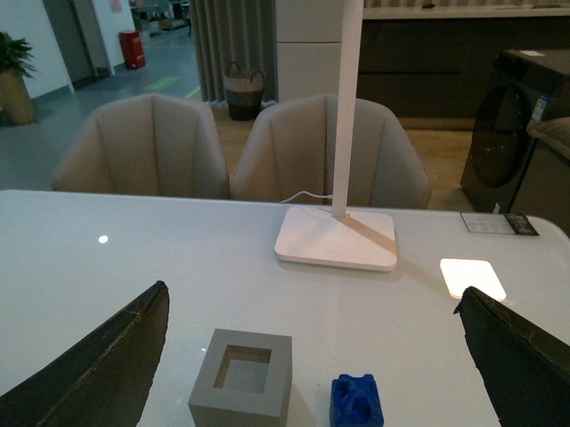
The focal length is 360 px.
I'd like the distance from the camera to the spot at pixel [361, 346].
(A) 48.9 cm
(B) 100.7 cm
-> (A) 48.9 cm
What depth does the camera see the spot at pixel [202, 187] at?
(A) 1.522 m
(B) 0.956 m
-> (B) 0.956 m
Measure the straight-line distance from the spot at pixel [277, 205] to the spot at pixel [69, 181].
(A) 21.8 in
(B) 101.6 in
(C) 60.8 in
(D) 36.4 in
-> (A) 21.8 in
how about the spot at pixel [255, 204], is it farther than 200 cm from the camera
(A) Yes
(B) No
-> (B) No
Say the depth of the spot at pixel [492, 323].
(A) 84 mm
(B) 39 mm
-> (A) 84 mm
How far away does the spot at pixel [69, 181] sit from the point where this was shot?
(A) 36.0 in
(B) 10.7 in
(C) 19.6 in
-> (A) 36.0 in
